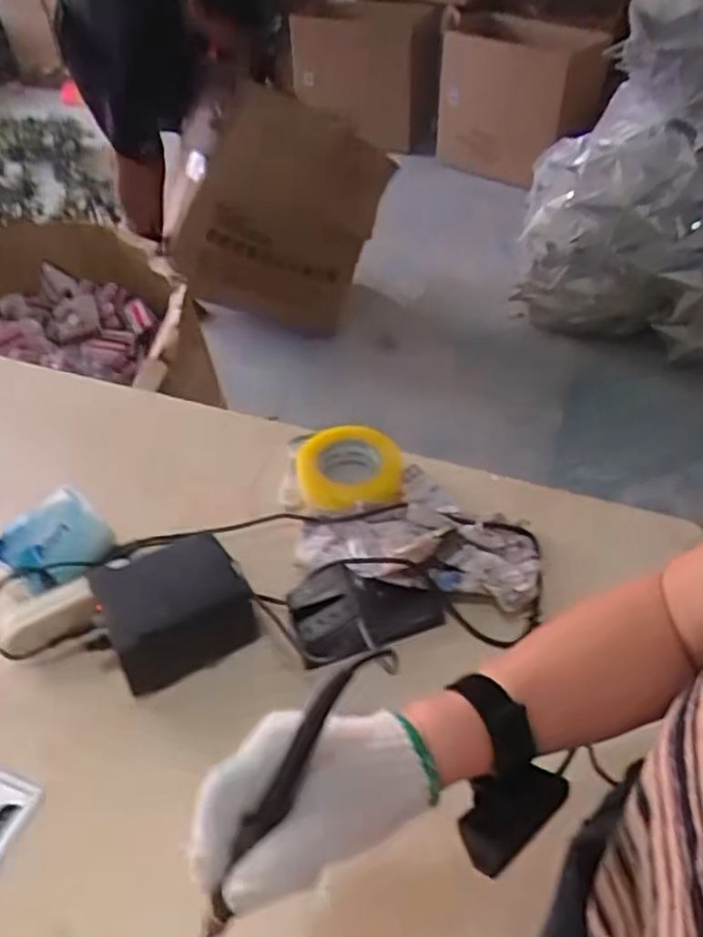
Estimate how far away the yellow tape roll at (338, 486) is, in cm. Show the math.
Edge pixels: (295, 469), (403, 469)
True size ≈ 13.8 cm
Apparent size = 403 - 295 = 108 px
Focal length ≈ 700 px
Depth = focal length × true size / apparent size = 700 × 13.8 / 108 = 89.4 cm
